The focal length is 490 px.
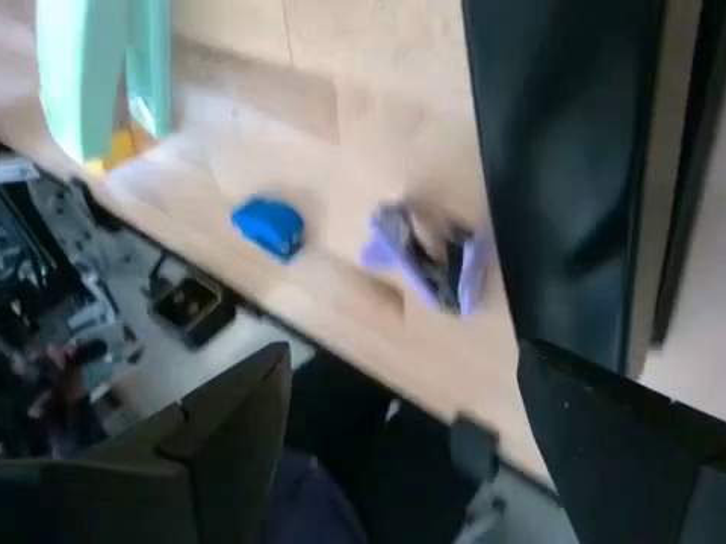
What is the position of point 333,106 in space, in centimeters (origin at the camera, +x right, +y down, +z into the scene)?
(-1.2, -6.5, 19.0)

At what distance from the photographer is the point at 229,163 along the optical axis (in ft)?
0.878

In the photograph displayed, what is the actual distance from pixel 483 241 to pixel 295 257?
143 mm

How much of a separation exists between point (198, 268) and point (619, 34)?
367 mm

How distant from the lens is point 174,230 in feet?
1.256

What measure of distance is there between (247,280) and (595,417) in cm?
29.8

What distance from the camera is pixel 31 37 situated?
33.5 centimetres

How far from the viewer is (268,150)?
0.237 metres

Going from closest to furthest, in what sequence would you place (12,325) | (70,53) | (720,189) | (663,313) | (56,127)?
(720,189) < (663,313) < (70,53) < (56,127) < (12,325)

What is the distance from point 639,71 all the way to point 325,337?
0.883 ft

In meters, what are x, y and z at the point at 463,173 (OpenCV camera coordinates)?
(0.035, -0.034, 0.170)

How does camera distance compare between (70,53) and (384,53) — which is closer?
(384,53)

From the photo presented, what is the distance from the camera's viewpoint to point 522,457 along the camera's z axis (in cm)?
25.8

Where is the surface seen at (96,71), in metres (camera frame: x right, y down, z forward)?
(-0.116, -0.087, 0.208)

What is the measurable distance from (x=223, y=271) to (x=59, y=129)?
153 mm

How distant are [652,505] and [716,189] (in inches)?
3.63

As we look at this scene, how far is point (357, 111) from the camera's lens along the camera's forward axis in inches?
7.26

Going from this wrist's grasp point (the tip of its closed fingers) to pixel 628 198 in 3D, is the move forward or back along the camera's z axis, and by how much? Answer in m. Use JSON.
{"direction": "back", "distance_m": 0.019}

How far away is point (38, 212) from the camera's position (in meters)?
0.651

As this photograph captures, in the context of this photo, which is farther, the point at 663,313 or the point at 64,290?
the point at 64,290

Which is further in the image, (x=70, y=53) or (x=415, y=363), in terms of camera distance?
(x=415, y=363)

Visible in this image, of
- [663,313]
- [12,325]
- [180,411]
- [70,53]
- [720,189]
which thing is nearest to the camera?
[180,411]

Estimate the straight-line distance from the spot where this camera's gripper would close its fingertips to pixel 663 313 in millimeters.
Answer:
95

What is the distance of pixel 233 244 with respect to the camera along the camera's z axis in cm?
32.8

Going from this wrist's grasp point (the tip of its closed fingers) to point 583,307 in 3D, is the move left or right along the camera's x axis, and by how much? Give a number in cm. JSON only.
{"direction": "right", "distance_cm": 4.3}

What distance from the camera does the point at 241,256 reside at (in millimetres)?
332

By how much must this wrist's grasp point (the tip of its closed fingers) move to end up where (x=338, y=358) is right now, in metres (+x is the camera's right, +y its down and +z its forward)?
(-0.026, 0.041, 0.225)
